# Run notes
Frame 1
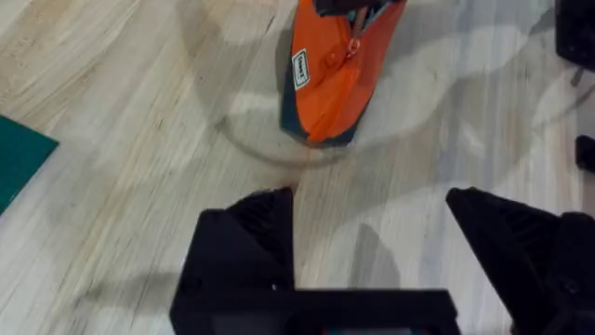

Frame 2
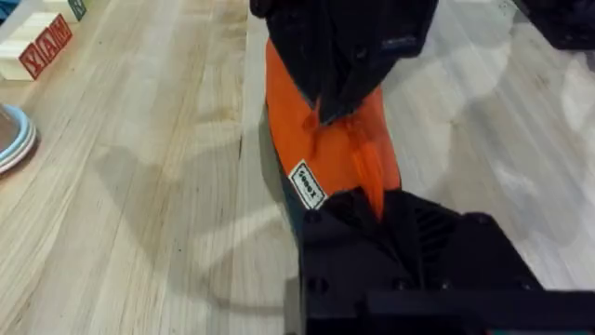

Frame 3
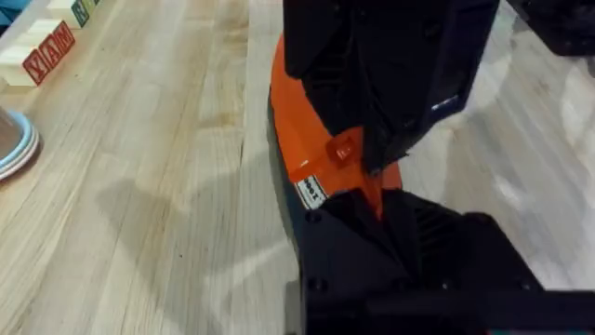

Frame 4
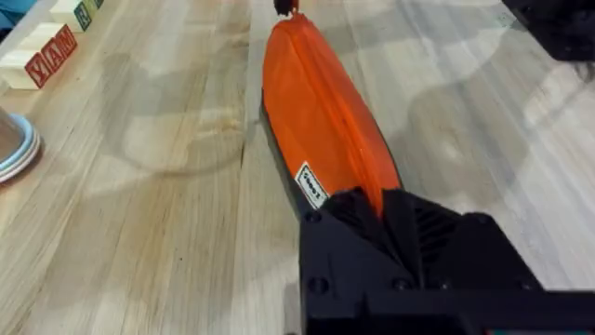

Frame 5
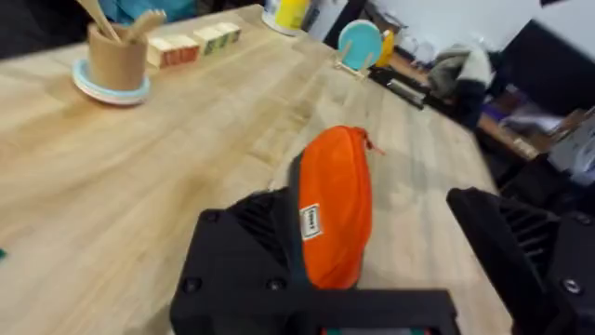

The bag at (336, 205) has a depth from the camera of 0.319 metres.
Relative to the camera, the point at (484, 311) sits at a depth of 0.429 metres.
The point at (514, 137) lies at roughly 2.089 metres from the camera.
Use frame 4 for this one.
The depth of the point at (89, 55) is 0.415 metres.
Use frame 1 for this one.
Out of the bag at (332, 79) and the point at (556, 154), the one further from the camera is the point at (556, 154).
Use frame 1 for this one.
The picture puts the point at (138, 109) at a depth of 0.327 metres.
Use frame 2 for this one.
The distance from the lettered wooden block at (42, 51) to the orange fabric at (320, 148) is 0.362 metres.
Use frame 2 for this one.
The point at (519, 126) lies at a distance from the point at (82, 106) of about 0.441 metres.
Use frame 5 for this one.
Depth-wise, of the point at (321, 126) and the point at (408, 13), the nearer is the point at (321, 126).
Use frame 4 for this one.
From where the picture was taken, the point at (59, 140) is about 0.327 metres away.
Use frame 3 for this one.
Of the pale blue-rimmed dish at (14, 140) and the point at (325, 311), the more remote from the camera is the pale blue-rimmed dish at (14, 140).
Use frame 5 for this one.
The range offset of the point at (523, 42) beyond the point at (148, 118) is 1.578 metres.
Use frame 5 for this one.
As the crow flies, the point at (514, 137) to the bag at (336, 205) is 2.219 metres.
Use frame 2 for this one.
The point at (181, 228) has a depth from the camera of 0.265 metres.
